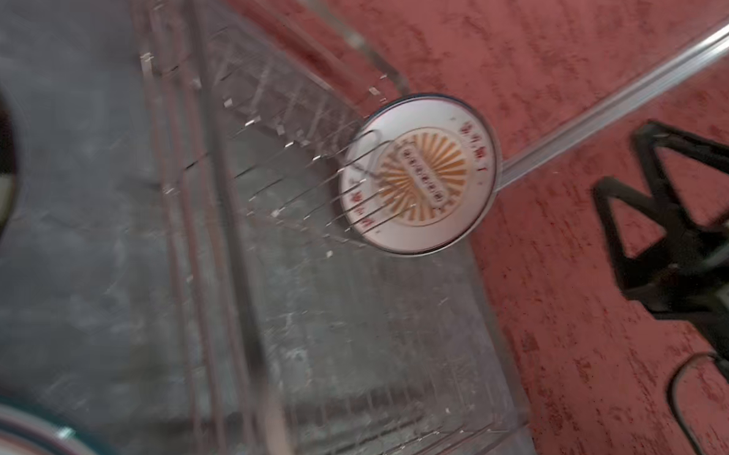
> Pixel (x=59, y=377) — depth in centimeters? Answer in a sentence.
The camera is 20.7 cm from pixel (x=59, y=377).
> Let me know the depth of pixel (x=104, y=425). (Unit: centimeters) Tell me briefly.
Estimated at 21.0 cm.
> the depth at pixel (x=573, y=314) in centimeters? Tell me briefly.
Looks like 74.8 cm.
> Taking depth into account, what's the distance between pixel (x=573, y=314) and pixel (x=432, y=83) in centimeters? Answer in a sentence.
That's roughly 46.7 cm.
> Give me the depth of pixel (x=633, y=96). (Unit: centimeters) Tell me briefly.
Roughly 79.1 cm.
> Please report the distance between the lens and pixel (x=573, y=43). (Unit: centimeters) Tell me briefly.
About 69.0 cm from the camera.
